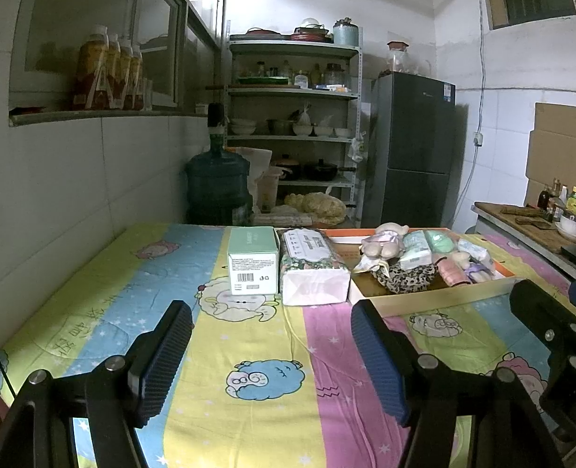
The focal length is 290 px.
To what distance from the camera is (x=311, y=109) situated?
2182 millimetres

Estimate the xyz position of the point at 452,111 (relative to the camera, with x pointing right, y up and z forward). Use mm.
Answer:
(1260, 915, 1775)

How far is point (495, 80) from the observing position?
144.9cm

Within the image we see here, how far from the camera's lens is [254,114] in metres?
2.167

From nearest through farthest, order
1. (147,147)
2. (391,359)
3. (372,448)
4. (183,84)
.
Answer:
(391,359), (372,448), (147,147), (183,84)

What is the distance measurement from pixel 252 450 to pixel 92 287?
1.104 feet

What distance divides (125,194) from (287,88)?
5.443ft

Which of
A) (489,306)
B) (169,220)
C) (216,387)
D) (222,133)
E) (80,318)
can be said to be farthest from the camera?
(222,133)

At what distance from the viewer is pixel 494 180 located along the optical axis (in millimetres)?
1653

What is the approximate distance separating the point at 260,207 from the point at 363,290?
1.285 m

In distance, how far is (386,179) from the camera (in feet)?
6.536

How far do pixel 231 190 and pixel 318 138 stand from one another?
3.726 feet

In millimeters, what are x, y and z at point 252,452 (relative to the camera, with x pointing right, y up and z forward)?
(-24, -168, 174)

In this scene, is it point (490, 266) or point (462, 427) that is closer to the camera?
point (462, 427)

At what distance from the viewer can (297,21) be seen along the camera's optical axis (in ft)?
6.499

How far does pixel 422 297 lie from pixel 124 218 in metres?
0.627

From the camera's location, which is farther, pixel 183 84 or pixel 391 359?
pixel 183 84

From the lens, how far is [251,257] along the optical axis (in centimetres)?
35.9

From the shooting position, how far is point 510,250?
0.539 meters

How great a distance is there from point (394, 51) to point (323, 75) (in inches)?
26.04

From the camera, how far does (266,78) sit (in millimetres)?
1862

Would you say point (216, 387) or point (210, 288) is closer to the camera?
point (216, 387)

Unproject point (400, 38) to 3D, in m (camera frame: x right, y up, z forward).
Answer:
(1.073, 1.790, 2.065)
